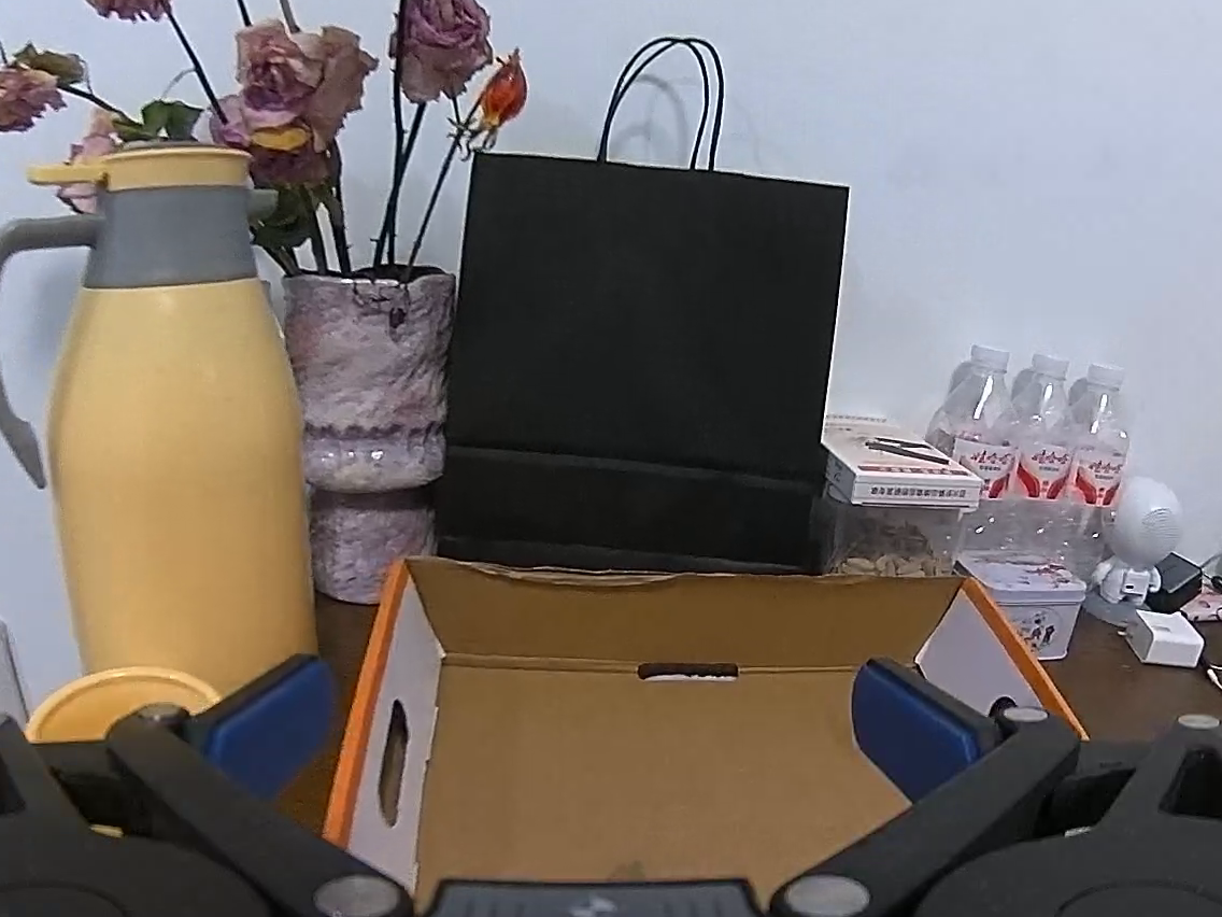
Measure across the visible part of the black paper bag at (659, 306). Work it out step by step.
True size ≈ 24.7 cm
Opposite edges: (459, 289), (834, 322)
Size in the image = √((834 - 459)² + (322 - 289)²) = 376 px
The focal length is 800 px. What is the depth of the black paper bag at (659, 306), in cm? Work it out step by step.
Depth = focal length × true size / size in the image = 800 × 24.7 / 376 = 52.6 cm
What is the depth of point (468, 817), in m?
0.34
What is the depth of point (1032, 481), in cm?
59.8
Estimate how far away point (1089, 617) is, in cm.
62.4
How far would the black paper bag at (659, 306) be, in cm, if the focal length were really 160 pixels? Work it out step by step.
Depth = focal length × true size / size in the image = 160 × 24.7 / 376 = 10.5 cm
